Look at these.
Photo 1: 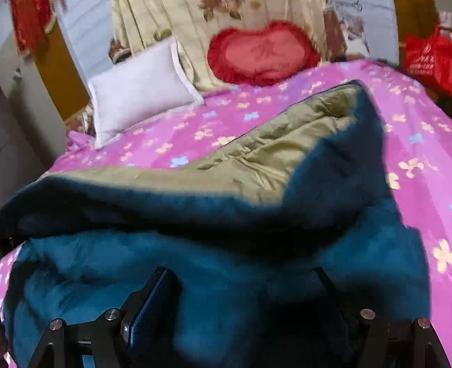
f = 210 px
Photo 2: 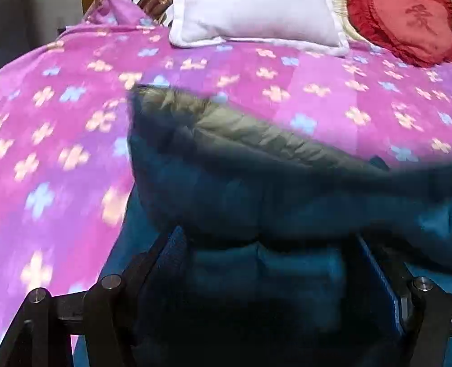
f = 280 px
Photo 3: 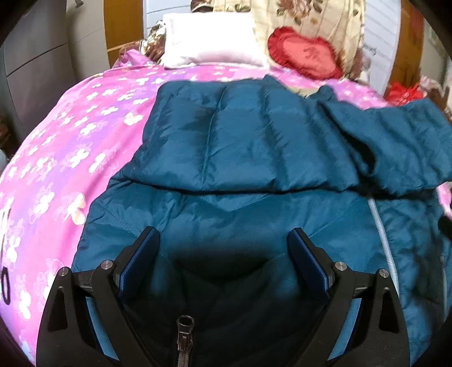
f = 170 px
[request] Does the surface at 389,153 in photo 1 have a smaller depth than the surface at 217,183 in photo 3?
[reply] No.
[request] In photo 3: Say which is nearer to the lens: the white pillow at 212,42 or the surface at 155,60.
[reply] white pillow at 212,42
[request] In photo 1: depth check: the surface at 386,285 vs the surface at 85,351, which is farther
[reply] surface at 386,285
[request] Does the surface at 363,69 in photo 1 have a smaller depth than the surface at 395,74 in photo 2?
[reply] No.
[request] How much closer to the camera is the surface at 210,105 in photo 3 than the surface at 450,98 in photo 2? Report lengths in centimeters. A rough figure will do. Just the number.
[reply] 25
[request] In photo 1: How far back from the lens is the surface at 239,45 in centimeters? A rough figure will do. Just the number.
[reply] 77
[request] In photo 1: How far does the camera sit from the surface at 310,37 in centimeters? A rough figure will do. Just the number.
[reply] 69
